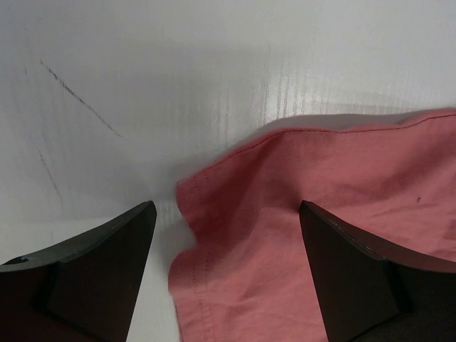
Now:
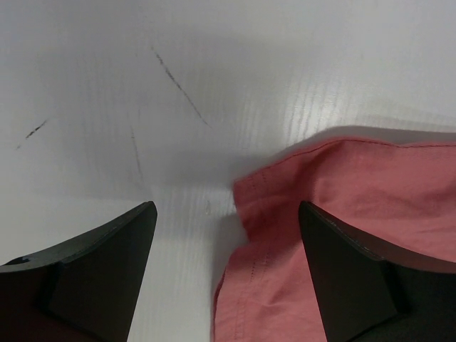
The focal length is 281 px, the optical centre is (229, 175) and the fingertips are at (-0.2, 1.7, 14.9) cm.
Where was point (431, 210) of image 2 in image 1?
[379, 193]
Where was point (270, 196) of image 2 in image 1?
[214, 196]
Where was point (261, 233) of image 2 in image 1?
[209, 234]
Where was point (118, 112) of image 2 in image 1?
[19, 134]
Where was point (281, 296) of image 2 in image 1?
[245, 294]
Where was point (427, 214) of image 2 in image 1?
[376, 198]
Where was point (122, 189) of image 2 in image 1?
[41, 212]
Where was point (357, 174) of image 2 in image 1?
[301, 165]
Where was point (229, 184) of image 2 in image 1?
[168, 189]
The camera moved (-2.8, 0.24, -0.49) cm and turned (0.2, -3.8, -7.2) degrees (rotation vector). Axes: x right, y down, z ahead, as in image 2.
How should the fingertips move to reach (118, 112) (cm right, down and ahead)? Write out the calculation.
Match in image 1: (19, 134)
Lens distortion: small
Corrected for the turn = (19, 134) rotated by (-0.2, 3.8, 7.2) degrees = (53, 113)
Disparity in x = 53 - 118 = -65 px
Pixels from centre = 53 - 229 = -176 px
Depth = (focal length * move right - pixels from centre * move ahead) / disparity = (281 * (-2.8) - (-176) * (-0.49)) / (-65) = (-786.8 - 86.24) / (-65) = -873.04 / (-65) = 13.4 cm
Right of the camera = (x - centre x) * depth / focal length = (118 - 229) * 13.4 / 281 = -5.3 cm
Down from the camera = (y - centre y) * depth / focal length = (112 - 175) * 13.4 / 281 = -3.0 cm
From the fingertips = (right, down, depth) - fingertips = (-5.3, -3.0, 13.4) - (-0.2, 1.7, 14.9) = (-5.1, -4.7, -1.5) cm
Would the fingertips close on that exact spot? no
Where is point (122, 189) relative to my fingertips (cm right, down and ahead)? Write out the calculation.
Match in image 1: (41, 212)
Lens distortion: small
Corrected for the turn = (41, 212) rotated by (-0.2, 3.8, 7.2) degrees = (64, 190)
Disparity in x = 64 - 122 = -58 px
Pixels from centre = 64 - 229 = -165 px
Depth = (focal length * move right - pixels from centre * move ahead) / disparity = (281 * (-2.8) - (-165) * (-0.49)) / (-58) = (-786.8 - 80.85) / (-58) = -867.65 / (-58) = 15.0 cm
Right of the camera = (x - centre x) * depth / focal length = (122 - 229) * 15.0 / 281 = -5.7 cm
Down from the camera = (y - centre y) * depth / focal length = (189 - 175) * 15.0 / 281 = 0.7 cm
From the fingertips = (right, down, depth) - fingertips = (-5.7, 0.7, 15.0) - (-0.2, 1.7, 14.9) = (-5.5, -1.0, 0.1) cm
Would the fingertips close on that exact spot? no
